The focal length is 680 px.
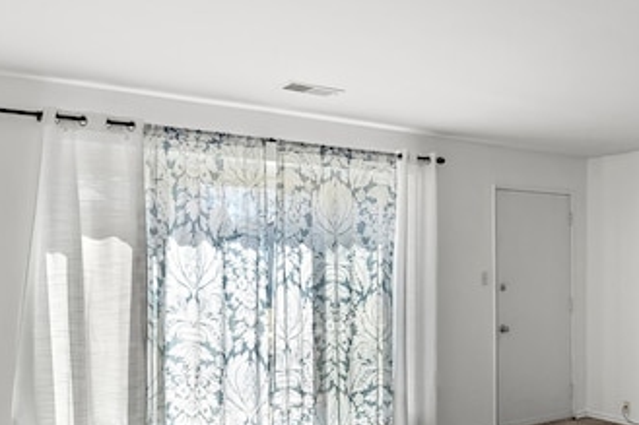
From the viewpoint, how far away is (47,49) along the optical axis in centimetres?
356

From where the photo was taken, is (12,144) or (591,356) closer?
(12,144)

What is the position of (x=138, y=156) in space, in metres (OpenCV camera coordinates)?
(-1.05, -0.32, 4.25)

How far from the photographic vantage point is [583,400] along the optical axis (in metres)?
6.09

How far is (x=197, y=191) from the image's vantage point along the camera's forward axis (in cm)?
438

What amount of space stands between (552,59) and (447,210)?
87.7 inches

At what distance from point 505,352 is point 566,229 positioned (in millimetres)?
1351

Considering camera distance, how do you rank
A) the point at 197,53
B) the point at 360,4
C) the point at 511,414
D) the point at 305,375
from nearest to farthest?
1. the point at 360,4
2. the point at 197,53
3. the point at 305,375
4. the point at 511,414

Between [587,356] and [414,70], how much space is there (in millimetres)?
3838

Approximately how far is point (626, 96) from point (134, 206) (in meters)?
3.01

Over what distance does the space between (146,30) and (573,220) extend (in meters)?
4.40

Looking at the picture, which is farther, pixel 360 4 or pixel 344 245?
pixel 344 245

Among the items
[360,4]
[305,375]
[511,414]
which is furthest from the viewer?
[511,414]

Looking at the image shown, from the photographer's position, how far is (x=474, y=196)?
558 cm

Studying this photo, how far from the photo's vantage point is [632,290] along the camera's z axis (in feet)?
19.1

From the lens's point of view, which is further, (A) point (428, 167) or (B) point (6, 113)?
(A) point (428, 167)

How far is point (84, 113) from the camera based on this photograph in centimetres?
417

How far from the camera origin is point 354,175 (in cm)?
498

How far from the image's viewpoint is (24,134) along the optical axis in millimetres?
4035

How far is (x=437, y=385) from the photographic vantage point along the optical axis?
524cm

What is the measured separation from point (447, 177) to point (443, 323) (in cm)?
118

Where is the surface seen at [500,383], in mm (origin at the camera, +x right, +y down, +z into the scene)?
(1564, 1478, 5607)

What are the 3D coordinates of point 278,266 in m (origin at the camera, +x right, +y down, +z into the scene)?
(-0.26, 0.37, 4.58)
